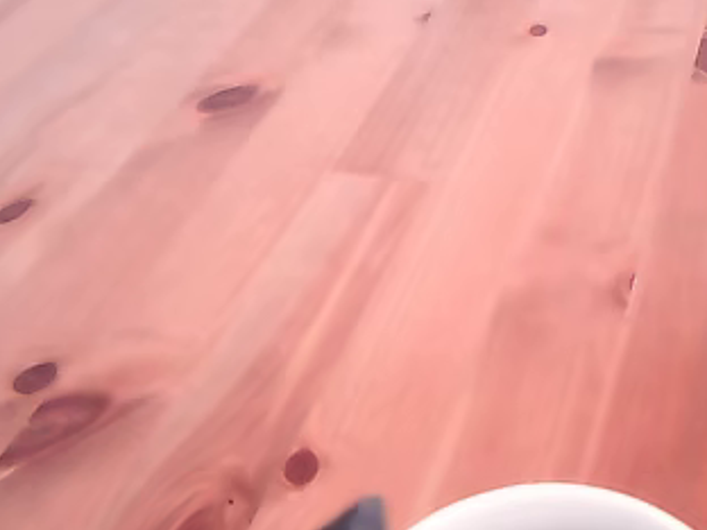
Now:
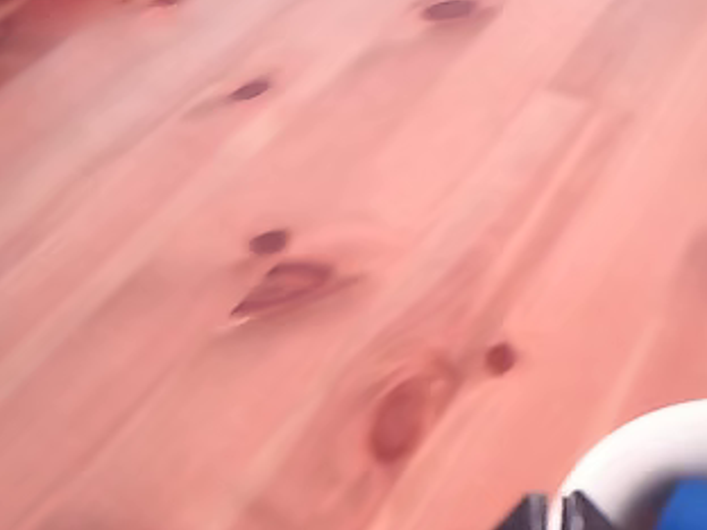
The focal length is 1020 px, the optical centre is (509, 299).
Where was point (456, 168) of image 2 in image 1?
[243, 265]
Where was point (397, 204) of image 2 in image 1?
[180, 313]
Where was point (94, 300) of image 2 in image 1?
out of view
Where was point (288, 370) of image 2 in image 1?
[64, 518]
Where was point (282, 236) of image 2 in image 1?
[50, 369]
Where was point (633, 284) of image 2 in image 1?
[438, 362]
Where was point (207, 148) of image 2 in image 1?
out of view
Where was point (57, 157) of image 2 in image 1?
out of view
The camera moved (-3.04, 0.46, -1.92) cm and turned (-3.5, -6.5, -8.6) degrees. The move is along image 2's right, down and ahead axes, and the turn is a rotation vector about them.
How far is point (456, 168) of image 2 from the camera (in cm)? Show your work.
Match in image 1: (243, 265)
Lens distortion: small
Without the rotation = (243, 265) rotated by (3.5, 6.5, 8.6) degrees = (375, 174)
Shift in x = 375 - 456 = -81 px
Pixels from centre = 375 - 509 = -134 px
Depth = (focal length · move right - pixels from centre · move ahead) / shift = (1020 · (-3.04) - (-134) · (-1.92)) / (-81) = (-3100.8 - 257.28) / (-81) = -3358.08 / (-81) = 41.5 cm
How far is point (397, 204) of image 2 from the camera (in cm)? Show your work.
Match in image 1: (180, 313)
Lens distortion: small
Without the rotation = (180, 313) rotated by (3.5, 6.5, 8.6) degrees = (309, 212)
Shift in x = 309 - 397 = -88 px
Pixels from centre = 309 - 509 = -200 px
Depth = (focal length · move right - pixels from centre · move ahead) / shift = (1020 · (-3.04) - (-200) · (-1.92)) / (-88) = (-3100.8 - 384) / (-88) = -3484.8 / (-88) = 39.6 cm
